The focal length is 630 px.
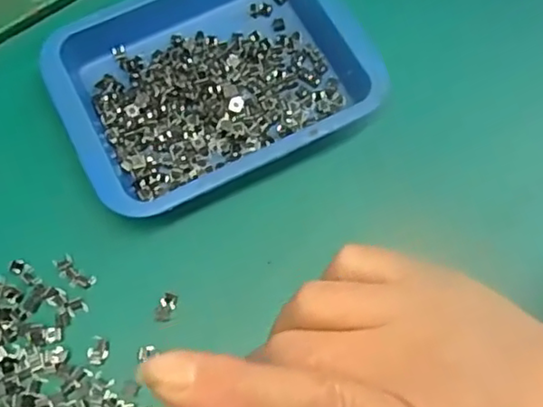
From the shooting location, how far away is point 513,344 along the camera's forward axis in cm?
19.2

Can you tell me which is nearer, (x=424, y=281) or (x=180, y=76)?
(x=424, y=281)

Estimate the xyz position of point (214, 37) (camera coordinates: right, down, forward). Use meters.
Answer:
(-0.032, -0.091, 0.346)

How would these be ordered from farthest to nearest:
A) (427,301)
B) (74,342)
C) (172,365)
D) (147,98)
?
(147,98)
(74,342)
(427,301)
(172,365)

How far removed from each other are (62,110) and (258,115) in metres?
0.099

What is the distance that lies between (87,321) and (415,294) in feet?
0.541

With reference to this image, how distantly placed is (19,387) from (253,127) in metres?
0.169

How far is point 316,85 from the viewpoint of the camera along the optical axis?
0.339 meters

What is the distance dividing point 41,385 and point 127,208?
3.53 inches

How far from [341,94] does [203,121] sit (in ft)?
0.247

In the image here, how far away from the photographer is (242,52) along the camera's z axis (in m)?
0.343

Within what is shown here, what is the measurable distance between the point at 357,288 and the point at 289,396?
0.181 feet

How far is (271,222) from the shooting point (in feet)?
1.191

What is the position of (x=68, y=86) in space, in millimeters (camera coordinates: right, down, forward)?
(-103, -59, 314)

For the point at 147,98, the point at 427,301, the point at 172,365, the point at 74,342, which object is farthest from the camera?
the point at 147,98

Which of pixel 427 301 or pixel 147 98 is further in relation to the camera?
pixel 147 98

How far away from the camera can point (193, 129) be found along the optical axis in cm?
32.3

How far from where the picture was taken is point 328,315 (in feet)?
0.634

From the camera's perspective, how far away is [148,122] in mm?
325

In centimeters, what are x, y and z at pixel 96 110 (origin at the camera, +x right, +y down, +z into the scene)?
(-9.3, -4.9, 33.0)

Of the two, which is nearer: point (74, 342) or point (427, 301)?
point (427, 301)

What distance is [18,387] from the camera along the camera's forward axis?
0.279m

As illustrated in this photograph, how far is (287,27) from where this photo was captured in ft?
1.159
